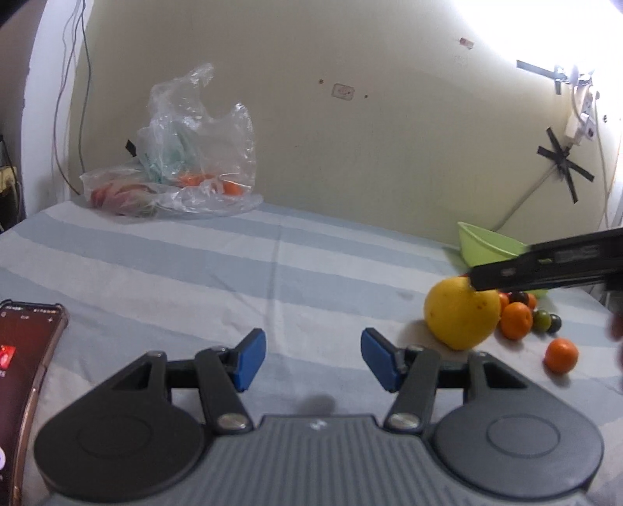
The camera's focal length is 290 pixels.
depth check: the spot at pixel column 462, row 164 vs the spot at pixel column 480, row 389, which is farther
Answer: The spot at pixel column 462, row 164 is further away.
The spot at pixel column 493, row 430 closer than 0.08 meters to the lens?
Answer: yes
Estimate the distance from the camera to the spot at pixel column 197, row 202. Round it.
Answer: The spot at pixel column 197, row 202 sits about 0.36 meters away.
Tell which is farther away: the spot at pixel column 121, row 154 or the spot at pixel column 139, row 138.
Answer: The more distant is the spot at pixel column 121, row 154.
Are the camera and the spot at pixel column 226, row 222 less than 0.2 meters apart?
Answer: no
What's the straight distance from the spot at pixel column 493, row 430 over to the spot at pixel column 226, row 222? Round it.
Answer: I'd say 0.38 meters.
